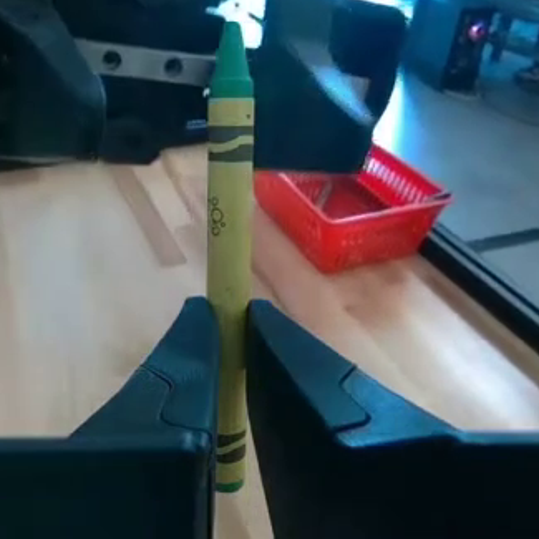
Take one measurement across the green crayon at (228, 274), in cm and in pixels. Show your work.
Physical size ≈ 8.7 cm
Edge pixels: (227, 491), (231, 22)
Size in pixels = √((231 - 227)² + (491 - 22)²) = 469 px
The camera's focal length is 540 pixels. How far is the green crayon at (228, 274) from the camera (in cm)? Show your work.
Depth = focal length × physical size / size in pixels = 540 × 8.7 / 469 = 10.0 cm
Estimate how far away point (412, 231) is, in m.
0.418
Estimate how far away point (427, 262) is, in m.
0.435
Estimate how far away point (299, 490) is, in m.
0.071
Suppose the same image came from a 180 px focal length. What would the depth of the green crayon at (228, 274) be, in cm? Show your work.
Depth = focal length × physical size / size in pixels = 180 × 8.7 / 469 = 3.3 cm
